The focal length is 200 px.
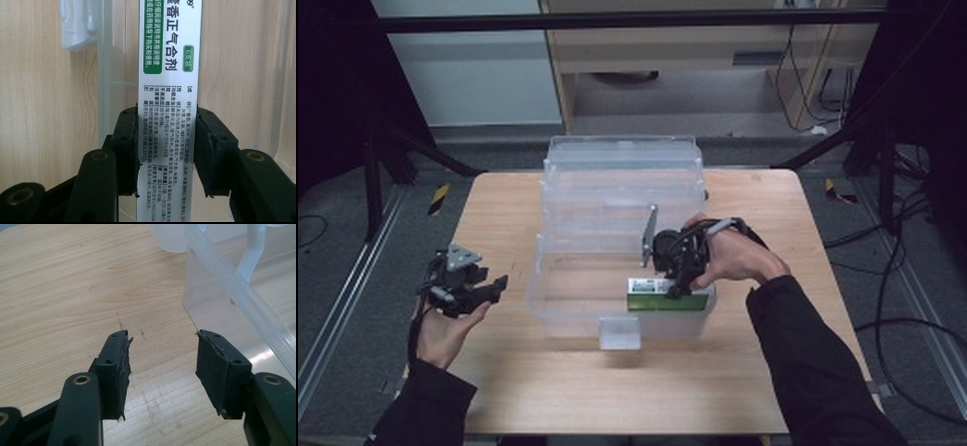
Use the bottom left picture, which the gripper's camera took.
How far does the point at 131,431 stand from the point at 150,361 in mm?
69

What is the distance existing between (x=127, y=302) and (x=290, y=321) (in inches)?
7.40

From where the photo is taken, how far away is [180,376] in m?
0.202

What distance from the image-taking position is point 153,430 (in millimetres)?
178

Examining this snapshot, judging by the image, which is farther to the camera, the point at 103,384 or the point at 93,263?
the point at 93,263

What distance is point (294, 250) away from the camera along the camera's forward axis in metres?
0.279

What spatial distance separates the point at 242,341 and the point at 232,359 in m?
0.153

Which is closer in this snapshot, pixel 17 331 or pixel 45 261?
pixel 17 331

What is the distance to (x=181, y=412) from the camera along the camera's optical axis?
0.185 m

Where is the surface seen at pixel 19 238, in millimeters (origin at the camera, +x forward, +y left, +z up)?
(333, 220, 165)

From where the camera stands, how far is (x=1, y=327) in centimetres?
24.4

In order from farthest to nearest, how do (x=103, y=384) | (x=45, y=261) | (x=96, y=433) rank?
(x=45, y=261) > (x=103, y=384) > (x=96, y=433)

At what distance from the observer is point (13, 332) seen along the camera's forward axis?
23.9cm

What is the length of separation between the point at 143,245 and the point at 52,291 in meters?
0.149

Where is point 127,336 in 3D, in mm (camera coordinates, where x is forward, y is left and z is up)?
(109, 11, -1)

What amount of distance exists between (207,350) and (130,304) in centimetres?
16.9

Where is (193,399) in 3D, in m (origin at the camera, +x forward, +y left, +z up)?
(0.190, -0.043, -0.060)

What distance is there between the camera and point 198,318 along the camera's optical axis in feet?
0.740

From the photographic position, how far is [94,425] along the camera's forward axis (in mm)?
52

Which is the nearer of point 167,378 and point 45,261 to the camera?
point 167,378

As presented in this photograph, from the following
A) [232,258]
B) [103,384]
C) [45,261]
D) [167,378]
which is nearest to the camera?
[103,384]

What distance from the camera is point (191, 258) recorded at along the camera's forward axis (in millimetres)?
188
